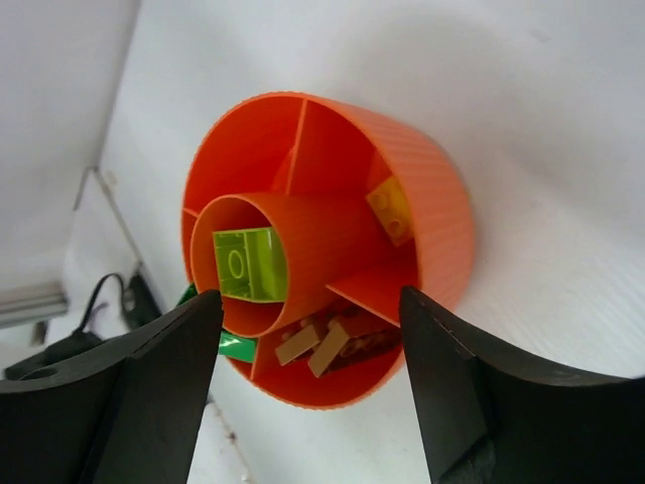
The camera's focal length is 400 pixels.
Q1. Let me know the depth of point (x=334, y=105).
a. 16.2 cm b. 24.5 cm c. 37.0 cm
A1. a

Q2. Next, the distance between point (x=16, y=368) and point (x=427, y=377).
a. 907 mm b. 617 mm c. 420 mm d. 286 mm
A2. c

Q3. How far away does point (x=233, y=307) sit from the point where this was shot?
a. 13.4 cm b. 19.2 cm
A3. b

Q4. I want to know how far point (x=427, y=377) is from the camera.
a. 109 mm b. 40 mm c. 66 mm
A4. a

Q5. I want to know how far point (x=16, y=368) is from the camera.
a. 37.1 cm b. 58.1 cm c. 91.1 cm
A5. a

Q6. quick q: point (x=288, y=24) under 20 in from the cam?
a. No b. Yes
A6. b

